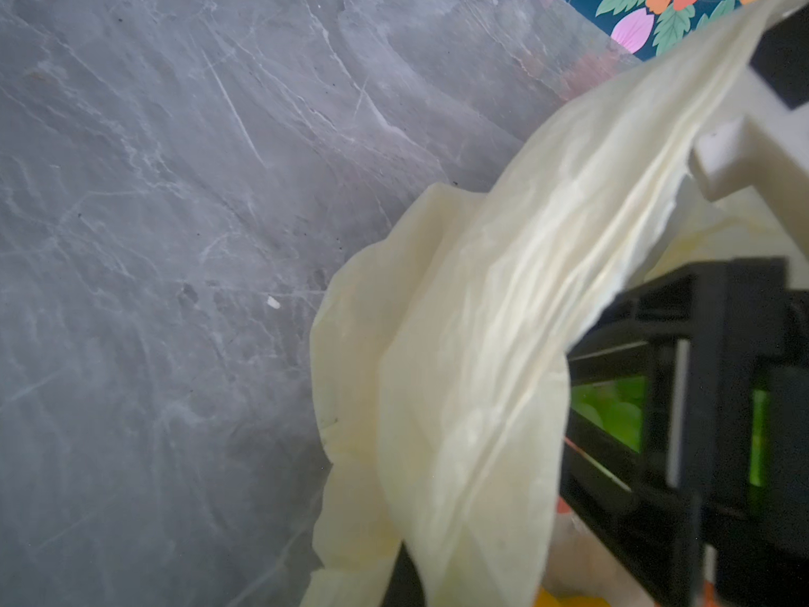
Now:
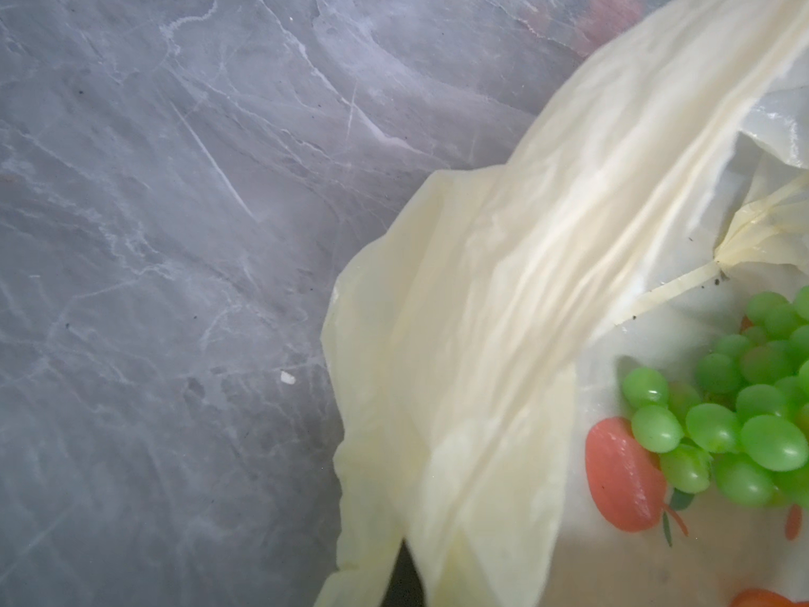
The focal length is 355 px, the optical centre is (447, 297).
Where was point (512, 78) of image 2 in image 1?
[502, 103]
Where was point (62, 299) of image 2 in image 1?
[77, 192]
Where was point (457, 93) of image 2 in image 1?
[454, 103]
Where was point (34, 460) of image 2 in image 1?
[32, 324]
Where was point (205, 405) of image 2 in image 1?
[197, 309]
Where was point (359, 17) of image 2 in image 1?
[378, 20]
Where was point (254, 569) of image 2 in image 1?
[220, 454]
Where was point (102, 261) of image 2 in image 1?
[119, 169]
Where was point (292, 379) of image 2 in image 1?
[277, 305]
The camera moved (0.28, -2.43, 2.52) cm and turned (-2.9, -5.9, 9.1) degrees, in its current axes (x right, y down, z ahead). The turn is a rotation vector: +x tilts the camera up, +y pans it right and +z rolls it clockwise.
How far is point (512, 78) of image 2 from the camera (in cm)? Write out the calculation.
In image 1: (502, 103)
Lens distortion: small, but non-square pixels can throw off triangulation
Estimated depth: about 23.5 cm
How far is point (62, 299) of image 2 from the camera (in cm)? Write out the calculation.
In image 1: (77, 192)
Lens distortion: small
Corrected for the turn = (77, 192) rotated by (2.9, 5.9, -9.1) degrees = (131, 236)
Shift in x = 131 - 62 = 69 px
Pixels from centre = 131 - 447 = -316 px
Depth = (focal length * move right - pixels from centre * move ahead) / shift = (355 * 0.28 - (-316) * 2.52) / 69 = (99.4 - (-796.32)) / 69 = 895.72 / 69 = 13.0 cm
